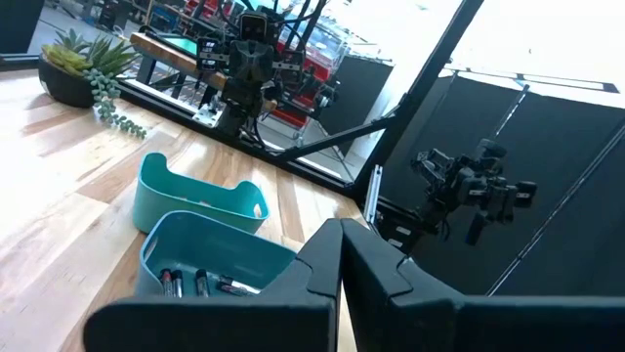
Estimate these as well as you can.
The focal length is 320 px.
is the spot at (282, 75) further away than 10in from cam yes
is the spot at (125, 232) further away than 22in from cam no
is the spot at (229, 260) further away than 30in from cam no
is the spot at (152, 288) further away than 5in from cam yes
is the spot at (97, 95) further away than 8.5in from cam yes
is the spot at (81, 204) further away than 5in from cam yes
